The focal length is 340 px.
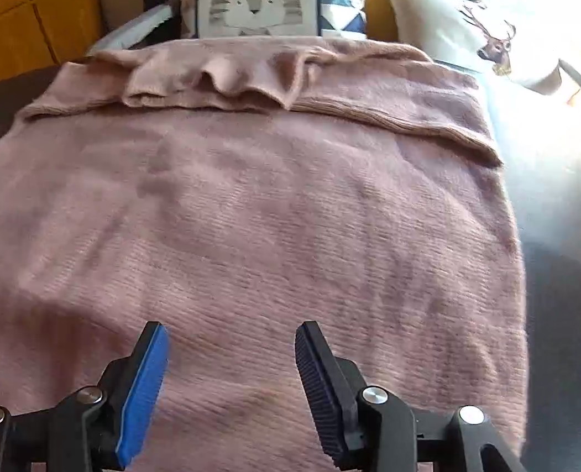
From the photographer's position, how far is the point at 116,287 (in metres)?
0.156

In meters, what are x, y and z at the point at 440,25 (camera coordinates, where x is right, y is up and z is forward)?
(0.382, 0.493, 0.642)

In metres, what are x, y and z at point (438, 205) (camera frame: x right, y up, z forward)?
(0.094, 0.019, 0.199)

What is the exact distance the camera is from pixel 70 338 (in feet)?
0.445

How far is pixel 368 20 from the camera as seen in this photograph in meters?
0.753

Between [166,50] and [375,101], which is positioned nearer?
[375,101]

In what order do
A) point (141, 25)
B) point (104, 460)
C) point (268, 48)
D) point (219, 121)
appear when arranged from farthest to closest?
point (141, 25)
point (268, 48)
point (219, 121)
point (104, 460)

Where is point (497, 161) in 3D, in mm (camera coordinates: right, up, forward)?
(166, 58, 228)

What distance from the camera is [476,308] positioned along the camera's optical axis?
15.1 centimetres

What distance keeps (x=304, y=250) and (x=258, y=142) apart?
0.101 m

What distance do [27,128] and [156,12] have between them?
655 millimetres

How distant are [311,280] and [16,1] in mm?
1312

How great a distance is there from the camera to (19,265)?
163 millimetres

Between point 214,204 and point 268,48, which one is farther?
point 268,48

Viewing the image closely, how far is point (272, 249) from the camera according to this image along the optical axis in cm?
17.4

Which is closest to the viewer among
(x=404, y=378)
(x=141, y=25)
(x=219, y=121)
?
(x=404, y=378)

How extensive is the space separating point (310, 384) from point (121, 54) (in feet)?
1.317

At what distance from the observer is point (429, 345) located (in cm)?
14.0

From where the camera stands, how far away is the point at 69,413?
58mm

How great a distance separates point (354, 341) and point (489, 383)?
6.9 cm

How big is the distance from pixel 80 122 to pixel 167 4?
2.579 feet

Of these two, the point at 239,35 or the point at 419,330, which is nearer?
the point at 419,330

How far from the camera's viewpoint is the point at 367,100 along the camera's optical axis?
27.3 centimetres
